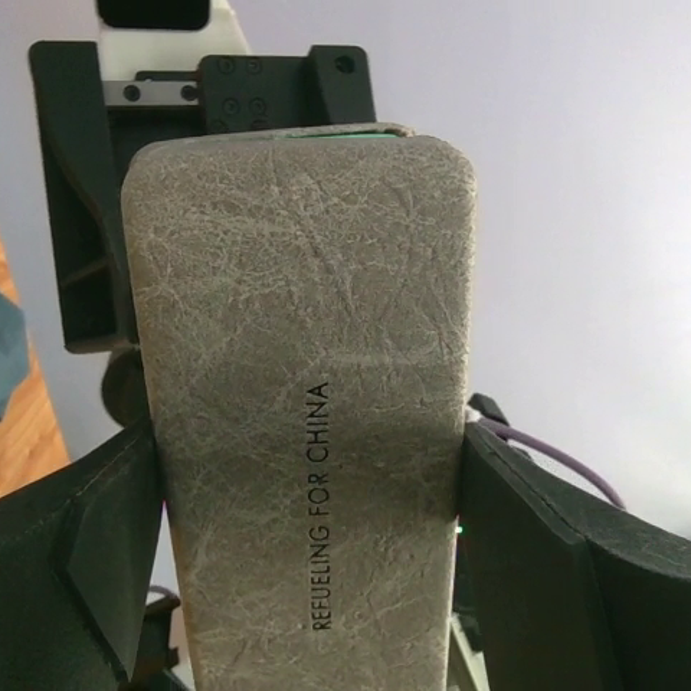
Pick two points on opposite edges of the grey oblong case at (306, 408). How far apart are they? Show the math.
Physical size ~ 5.8 cm
Endpoints: (150, 408), (462, 408)
Apparent size = 462 - 150 = 312 px
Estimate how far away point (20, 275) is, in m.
0.655
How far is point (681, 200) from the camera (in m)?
0.720
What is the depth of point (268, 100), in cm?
22.4
